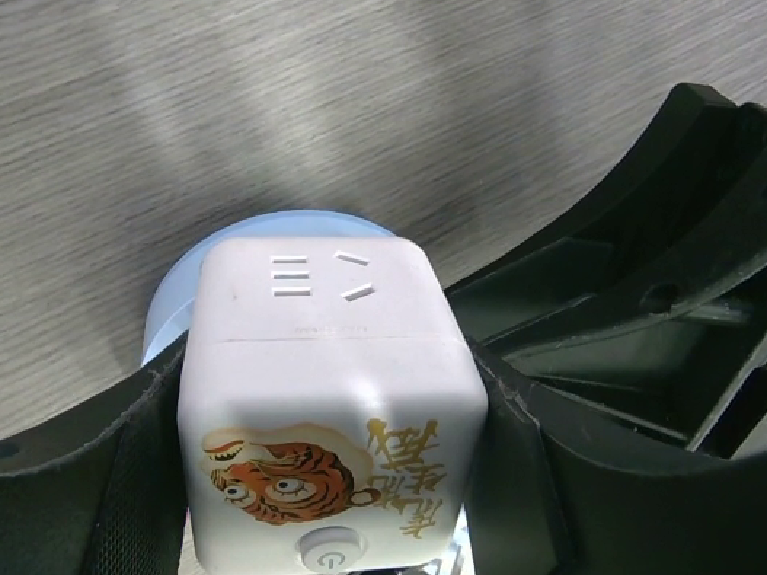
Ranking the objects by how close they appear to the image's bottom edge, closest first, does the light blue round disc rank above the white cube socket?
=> no
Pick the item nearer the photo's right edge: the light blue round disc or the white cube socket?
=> the white cube socket
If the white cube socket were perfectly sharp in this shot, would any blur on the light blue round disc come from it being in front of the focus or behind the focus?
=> behind the focus
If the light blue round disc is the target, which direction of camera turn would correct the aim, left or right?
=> left
